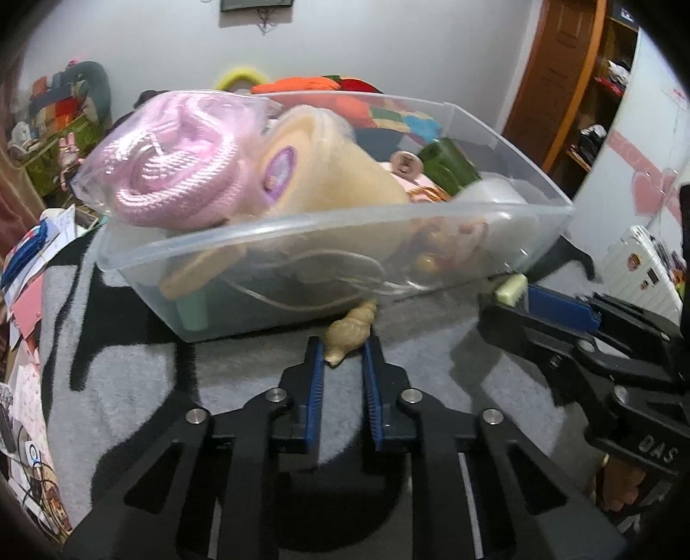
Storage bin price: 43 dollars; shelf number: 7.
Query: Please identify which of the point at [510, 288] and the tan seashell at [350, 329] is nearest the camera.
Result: The point at [510, 288].
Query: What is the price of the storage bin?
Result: The storage bin's price is 43 dollars.
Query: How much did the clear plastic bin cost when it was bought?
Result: I can't tell what the bin cost from a photo.
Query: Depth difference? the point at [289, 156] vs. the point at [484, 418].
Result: 1.2 inches.
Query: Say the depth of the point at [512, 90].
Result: 60.9 inches.
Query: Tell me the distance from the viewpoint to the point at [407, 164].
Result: 5.9 inches.
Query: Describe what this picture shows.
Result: A black gripper with blue-lined jaws is at a small tan seashell in front of a clear plastic bin of craft items, including pink cord, on a grey and black cloth, with another gripper at the right and a cluttered room behind.
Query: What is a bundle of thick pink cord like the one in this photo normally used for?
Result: Cord like that is normally used for tying things or for crafts such as knotting and crochet.
